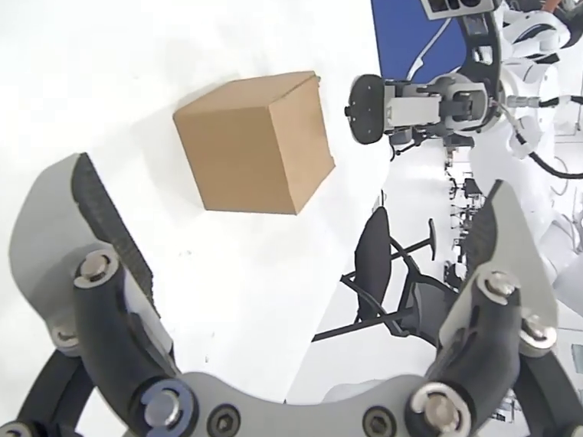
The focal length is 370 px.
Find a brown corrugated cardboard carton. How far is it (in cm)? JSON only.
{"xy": [256, 146], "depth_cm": 24.6}
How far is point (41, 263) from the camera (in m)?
0.076
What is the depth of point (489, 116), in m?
0.361
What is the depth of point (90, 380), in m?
0.078
